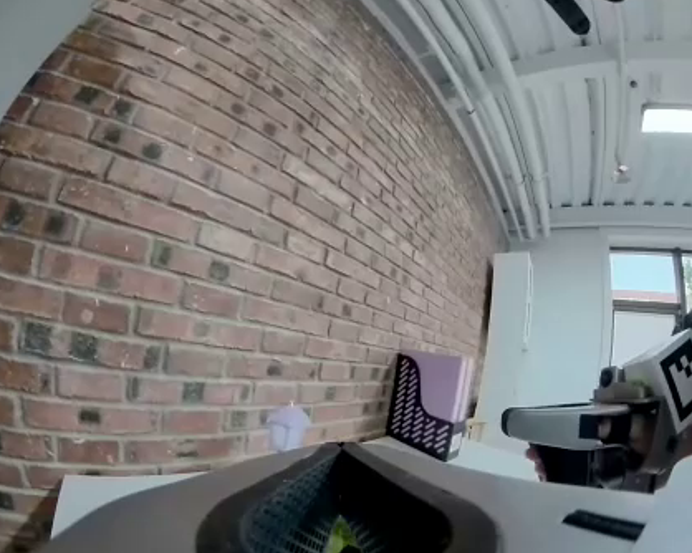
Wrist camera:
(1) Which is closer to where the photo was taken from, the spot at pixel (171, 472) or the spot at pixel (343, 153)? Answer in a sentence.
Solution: When the spot at pixel (171, 472) and the spot at pixel (343, 153) are compared by distance to the camera, the closer is the spot at pixel (171, 472).
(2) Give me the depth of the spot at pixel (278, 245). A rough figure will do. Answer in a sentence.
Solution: From the look of it, the spot at pixel (278, 245) is 550 millimeters from the camera.
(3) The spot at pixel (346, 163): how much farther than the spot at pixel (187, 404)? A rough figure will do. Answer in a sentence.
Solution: Measured from the camera, the spot at pixel (346, 163) sits behind the spot at pixel (187, 404) by 359 millimeters.
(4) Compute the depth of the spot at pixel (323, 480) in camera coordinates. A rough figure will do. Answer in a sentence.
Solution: The camera is separated from the spot at pixel (323, 480) by 82 millimeters.
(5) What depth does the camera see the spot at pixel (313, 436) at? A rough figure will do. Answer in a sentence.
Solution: The spot at pixel (313, 436) appears at a camera distance of 574 millimeters.
